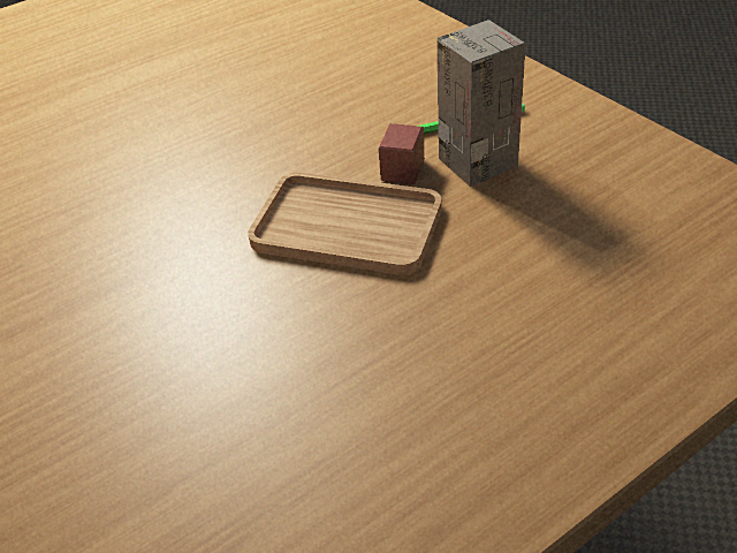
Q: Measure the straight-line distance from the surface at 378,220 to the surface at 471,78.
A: 13 cm.
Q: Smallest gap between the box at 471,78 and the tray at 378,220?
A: 3 cm.
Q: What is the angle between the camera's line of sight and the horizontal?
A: 43°.
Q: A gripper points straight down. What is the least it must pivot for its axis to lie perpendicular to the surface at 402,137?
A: 0°.
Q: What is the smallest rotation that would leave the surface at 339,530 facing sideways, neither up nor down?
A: 90°.
